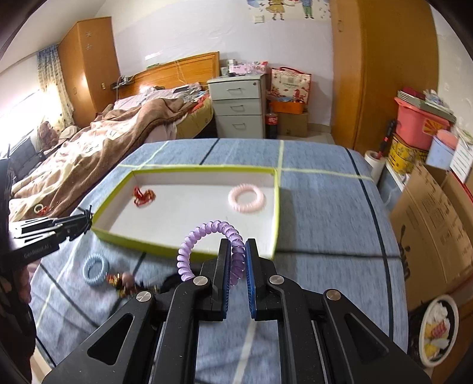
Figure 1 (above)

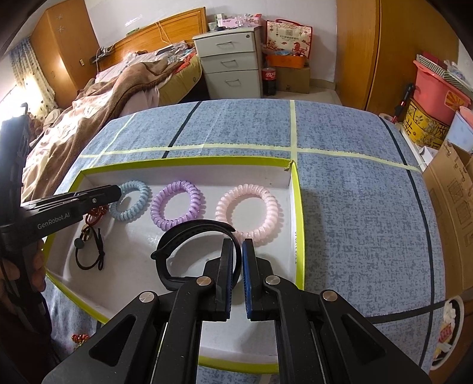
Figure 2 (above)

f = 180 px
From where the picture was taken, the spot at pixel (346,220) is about 5.4 in away.
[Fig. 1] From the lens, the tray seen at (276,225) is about 7.5 in away.
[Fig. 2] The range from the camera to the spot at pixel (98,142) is 11.5 in.
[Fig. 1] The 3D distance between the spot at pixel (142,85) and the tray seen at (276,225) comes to 90.3 in.
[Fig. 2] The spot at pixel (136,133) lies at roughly 10.7 in from the camera.
